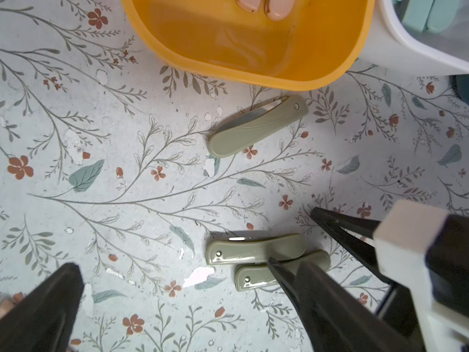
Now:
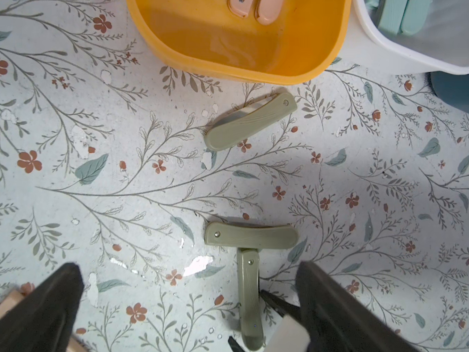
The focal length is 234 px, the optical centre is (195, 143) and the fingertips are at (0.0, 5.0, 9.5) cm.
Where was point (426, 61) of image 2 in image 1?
[454, 64]
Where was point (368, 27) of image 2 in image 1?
[392, 25]
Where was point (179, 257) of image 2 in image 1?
[179, 268]
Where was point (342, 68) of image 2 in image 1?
[359, 68]
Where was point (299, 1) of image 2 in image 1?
out of view
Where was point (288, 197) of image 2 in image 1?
[295, 207]
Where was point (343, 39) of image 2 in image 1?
[364, 39]
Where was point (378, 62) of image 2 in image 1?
[399, 63]
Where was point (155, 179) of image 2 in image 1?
[153, 187]
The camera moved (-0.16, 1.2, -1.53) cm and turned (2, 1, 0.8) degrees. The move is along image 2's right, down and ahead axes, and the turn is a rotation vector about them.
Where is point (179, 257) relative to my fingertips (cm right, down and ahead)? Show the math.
Match in image 1: (179, 268)
Lens distortion: small
Corrected for the turn = (179, 268) rotated by (-2, -1, -0.8) degrees = (176, 279)
Parallax in y = 279 - 257 = 22 px
Pixels from centre = 279 - 143 = 136 px
Depth = (focal length * move down - pixels from centre * move ahead) / parallax = (234 * 1.2 - 136 * (-1.53)) / 22 = (280.8 - (-208.08)) / 22 = 488.88 / 22 = 22.2 cm
Right of the camera ~ -1.4 cm
Down from the camera ~ 10.2 cm
From the fingertips = (right, down, depth) - fingertips = (-1.4, 10.2, 22.2) - (0.0, 5.0, 9.5) = (-1.4, 5.2, 12.7) cm
Between the fingers? no
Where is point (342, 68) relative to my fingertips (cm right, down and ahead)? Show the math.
Match in image 1: (359, 68)
Lens distortion: small
Corrected for the turn = (359, 68) rotated by (-2, -1, -0.8) degrees = (350, 76)
Parallax in x = 350 - 342 = 8 px, too small to triangulate
Estimated depth ~ 24.6 cm
Right of the camera ~ 15.6 cm
Down from the camera ~ -7.4 cm
From the fingertips = (right, down, depth) - fingertips = (15.6, -7.4, 24.6) - (0.0, 5.0, 9.5) = (15.6, -12.4, 15.1) cm
Between the fingers? no
